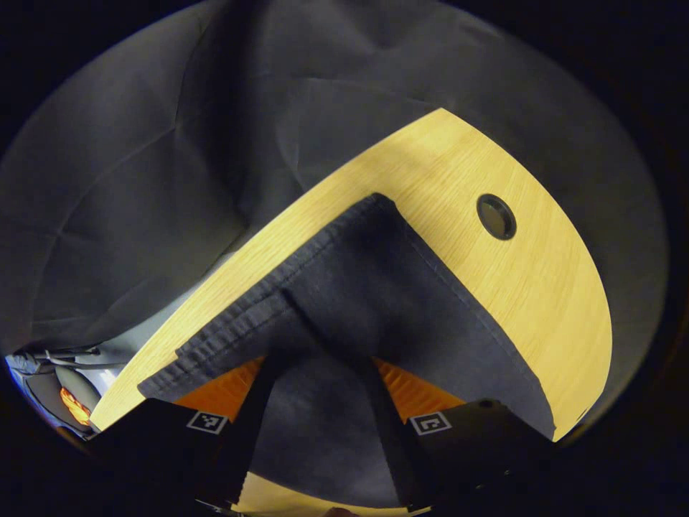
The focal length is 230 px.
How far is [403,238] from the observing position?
0.541 ft

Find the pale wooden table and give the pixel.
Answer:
(507, 301)

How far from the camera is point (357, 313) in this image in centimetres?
15.0

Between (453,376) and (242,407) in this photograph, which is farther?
(453,376)

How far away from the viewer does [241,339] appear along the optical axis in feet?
0.442

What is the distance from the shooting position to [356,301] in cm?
15.2

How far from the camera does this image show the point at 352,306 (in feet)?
0.494

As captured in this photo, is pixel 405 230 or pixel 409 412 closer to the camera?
pixel 409 412

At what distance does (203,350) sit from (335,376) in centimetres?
9.4

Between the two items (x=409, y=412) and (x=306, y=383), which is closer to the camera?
(x=409, y=412)

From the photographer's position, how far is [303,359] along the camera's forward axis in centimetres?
13.2

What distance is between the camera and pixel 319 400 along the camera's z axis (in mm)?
123

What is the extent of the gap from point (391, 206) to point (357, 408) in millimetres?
164

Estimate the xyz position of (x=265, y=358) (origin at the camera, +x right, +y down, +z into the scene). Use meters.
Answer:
(-0.049, 0.073, 0.127)

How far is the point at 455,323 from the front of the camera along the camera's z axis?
6.00 inches

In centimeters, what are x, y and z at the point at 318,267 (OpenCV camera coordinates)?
(-1.8, 0.7, 15.4)

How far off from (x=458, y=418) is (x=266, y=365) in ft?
0.368

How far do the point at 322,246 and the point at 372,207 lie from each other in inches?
1.93
